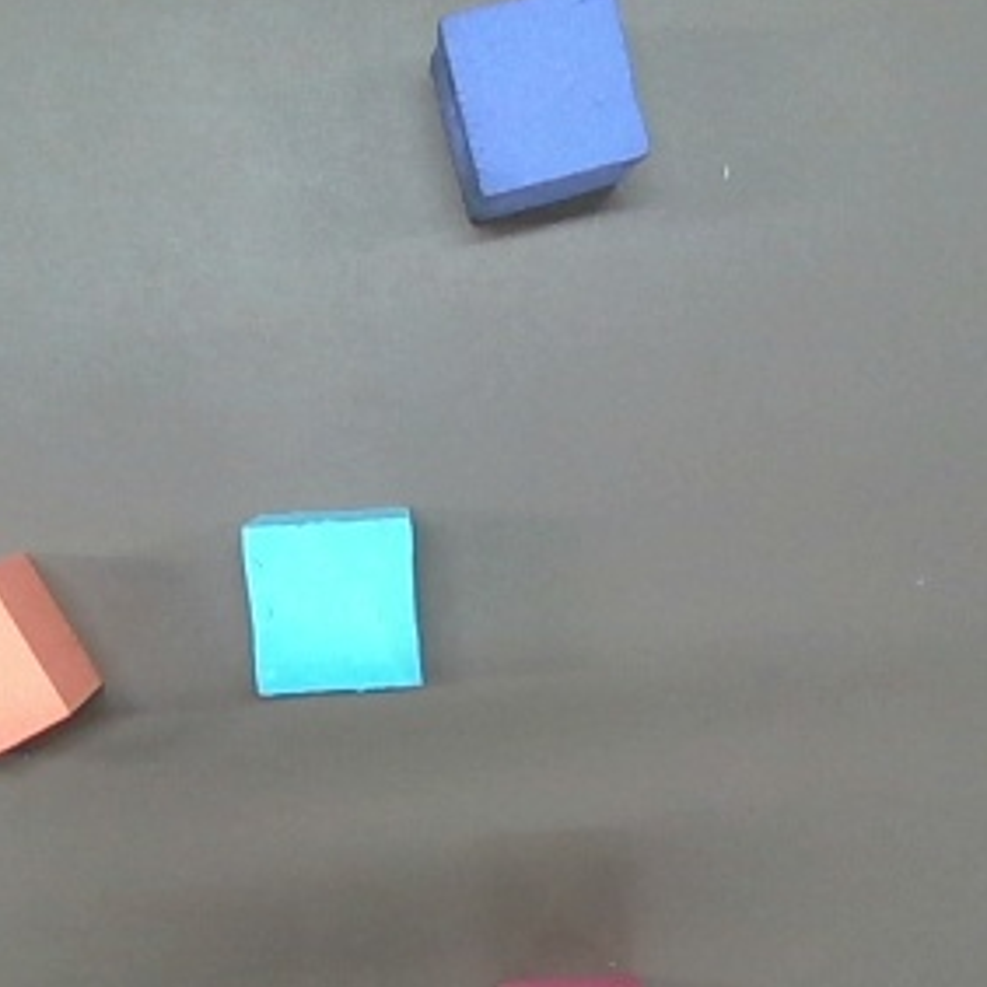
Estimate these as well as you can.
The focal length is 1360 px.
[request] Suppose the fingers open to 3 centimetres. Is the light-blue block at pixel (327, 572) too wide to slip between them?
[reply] Yes.
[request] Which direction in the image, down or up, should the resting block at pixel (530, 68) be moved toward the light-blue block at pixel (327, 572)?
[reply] Down.
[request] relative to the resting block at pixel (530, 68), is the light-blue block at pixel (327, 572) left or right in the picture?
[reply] Left.
